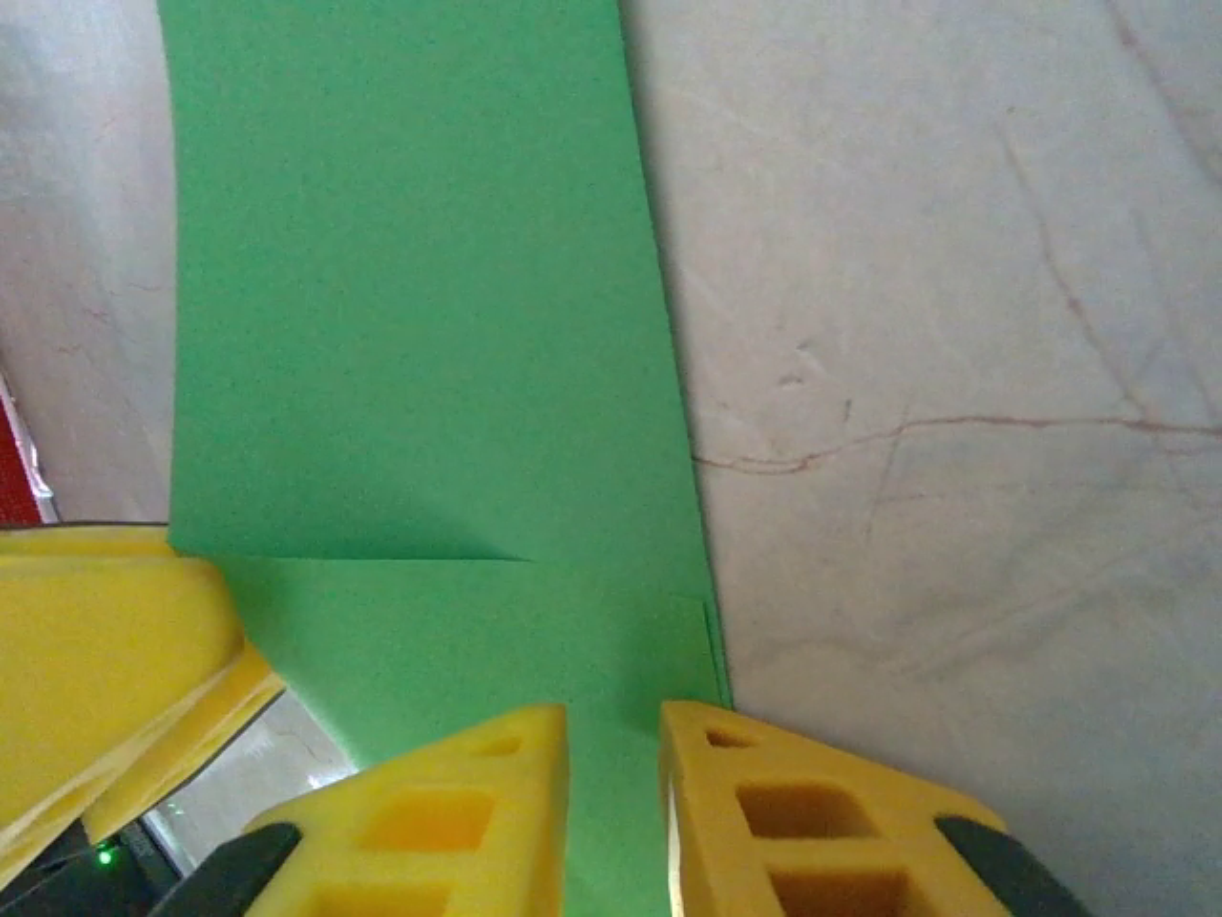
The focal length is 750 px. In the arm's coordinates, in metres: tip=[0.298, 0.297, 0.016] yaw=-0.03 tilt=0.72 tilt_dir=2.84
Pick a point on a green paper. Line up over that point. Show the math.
Green paper: at (461, 640)
Spot straight below the gripper: (629, 732)
Offset right in the picture ≈ -0.027 m
Offset up in the picture ≈ 0.005 m
Picture right, in the arm's axes = (cos(yaw), sin(yaw)) = (cos(-0.03), sin(-0.03)) = (1.000, -0.030)
Picture up, in the arm's axes = (-sin(yaw), cos(yaw)) = (0.030, 1.000)
Move = offset right · picture right + offset up · picture up = -0.027 · (1.000, -0.030) + 0.005 · (0.030, 1.000) = (-0.027, 0.006) m
Target = tip + move = (0.298, 0.297) + (-0.027, 0.006) = (0.271, 0.303) m
Length of the move = √((-0.027)² + 0.006²) = 0.028 m
Lined up before the move (within 0.02 m)? 0.028 ≥ 0.02, so no
